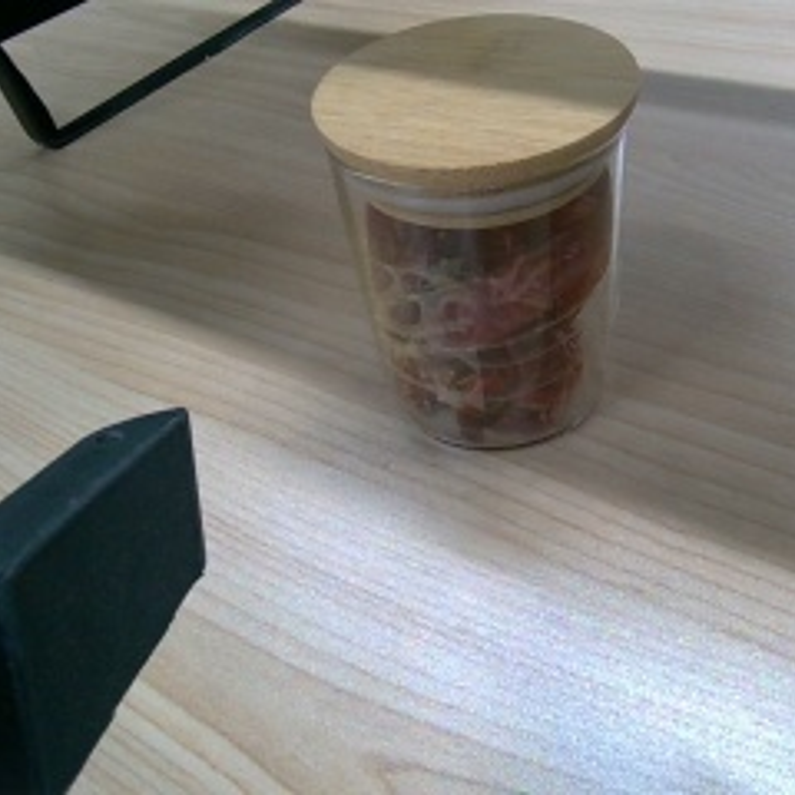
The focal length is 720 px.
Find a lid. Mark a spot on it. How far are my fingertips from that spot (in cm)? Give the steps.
Where the fingertips would meet: pixel (519, 454), depth ≈ 11.2 cm
Lid: pixel (465, 107), depth ≈ 13.5 cm
Ahead = object depth - fingertip depth = 13.5 - 11.2 = 2.3 cm
Right of the fingertips ≈ -0.8 cm
Down from the fingertips ≈ -6.3 cm
Distance = sqrt(ahead^2 + right^2 + down^2) = sqrt(2.3^2 + (-0.8)^2 + (-6.3)^2) = 6.8 cm
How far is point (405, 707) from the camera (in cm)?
14.2
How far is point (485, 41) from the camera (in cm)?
15.1
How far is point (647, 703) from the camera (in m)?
0.137
